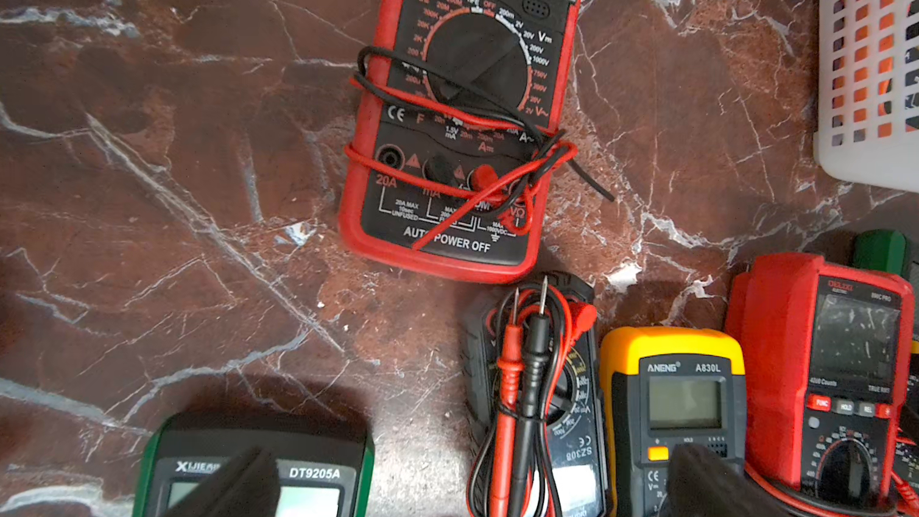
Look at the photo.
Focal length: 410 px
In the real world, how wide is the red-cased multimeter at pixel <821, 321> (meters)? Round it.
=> 0.09 meters.
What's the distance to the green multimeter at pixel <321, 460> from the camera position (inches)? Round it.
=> 7 inches.
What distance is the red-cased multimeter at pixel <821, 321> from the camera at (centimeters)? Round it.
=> 21 centimeters.
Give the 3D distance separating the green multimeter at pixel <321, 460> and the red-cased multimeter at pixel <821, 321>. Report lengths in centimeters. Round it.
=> 24 centimeters.
